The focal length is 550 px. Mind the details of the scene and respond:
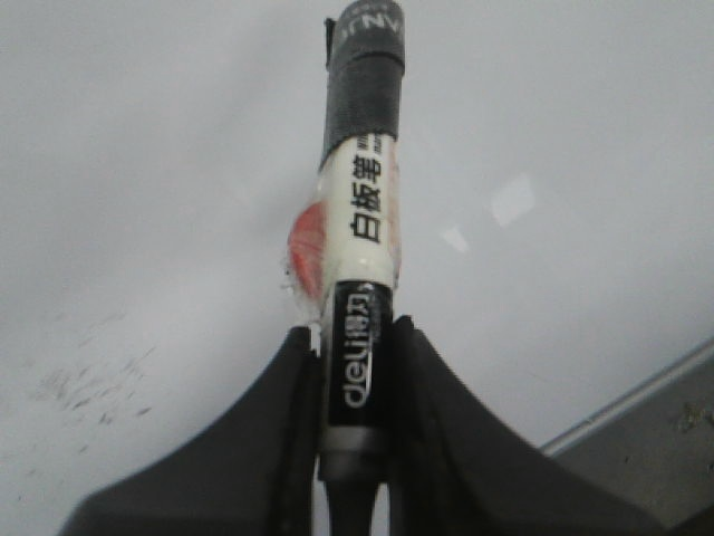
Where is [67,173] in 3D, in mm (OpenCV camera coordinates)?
(-120, -29, 229)

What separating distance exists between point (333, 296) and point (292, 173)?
149 mm

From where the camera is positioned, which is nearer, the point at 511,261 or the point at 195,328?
the point at 195,328

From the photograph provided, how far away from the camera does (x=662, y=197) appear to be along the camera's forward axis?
330 millimetres

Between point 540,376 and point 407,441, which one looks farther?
point 540,376

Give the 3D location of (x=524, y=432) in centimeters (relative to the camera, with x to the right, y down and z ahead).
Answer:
(12.1, 13.7, 39.8)

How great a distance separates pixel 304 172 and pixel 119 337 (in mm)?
122

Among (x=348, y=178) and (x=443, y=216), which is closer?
(x=348, y=178)

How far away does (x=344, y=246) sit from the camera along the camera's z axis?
0.120 metres

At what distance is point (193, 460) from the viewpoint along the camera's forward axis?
69 mm

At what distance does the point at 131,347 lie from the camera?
0.901ft

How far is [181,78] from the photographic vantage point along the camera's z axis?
224 mm

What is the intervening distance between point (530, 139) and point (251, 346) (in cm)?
18.4

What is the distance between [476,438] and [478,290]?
0.818 ft

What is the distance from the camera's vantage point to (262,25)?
8.81 inches

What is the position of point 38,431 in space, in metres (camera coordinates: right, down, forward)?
(-0.164, 0.096, 0.282)

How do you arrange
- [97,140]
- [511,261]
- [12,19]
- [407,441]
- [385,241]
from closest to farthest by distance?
[407,441], [385,241], [12,19], [97,140], [511,261]

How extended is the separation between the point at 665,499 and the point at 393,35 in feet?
3.636

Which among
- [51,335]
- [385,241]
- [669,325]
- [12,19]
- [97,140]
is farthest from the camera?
[669,325]

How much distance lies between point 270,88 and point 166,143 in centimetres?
5.0

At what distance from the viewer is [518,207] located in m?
0.304

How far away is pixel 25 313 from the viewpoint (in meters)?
0.251

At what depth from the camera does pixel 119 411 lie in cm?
29.0
